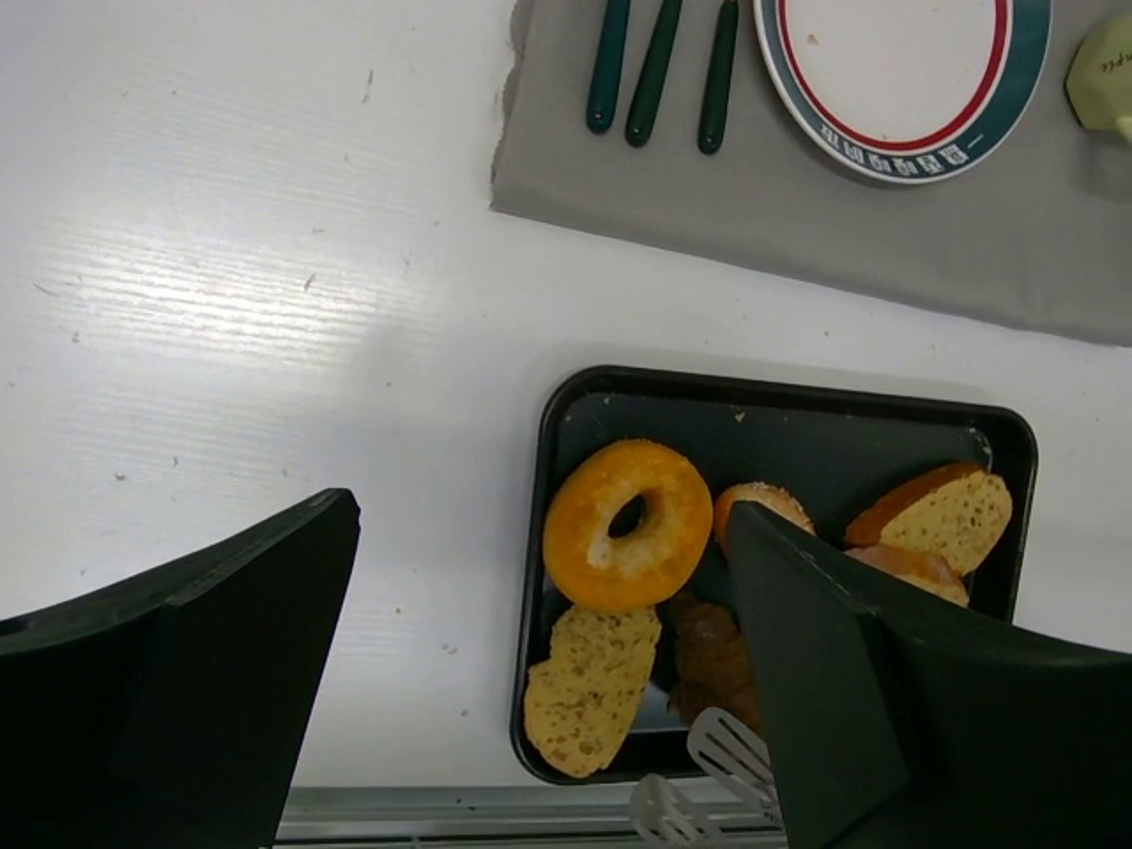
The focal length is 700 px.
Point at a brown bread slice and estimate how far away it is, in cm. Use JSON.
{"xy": [952, 512], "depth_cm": 44.3}
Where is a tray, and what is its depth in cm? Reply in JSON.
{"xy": [835, 446], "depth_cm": 44.0}
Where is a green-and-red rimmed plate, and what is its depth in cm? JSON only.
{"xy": [910, 89], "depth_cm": 41.2}
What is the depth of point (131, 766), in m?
0.073
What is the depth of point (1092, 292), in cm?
46.5
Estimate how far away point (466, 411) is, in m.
0.377
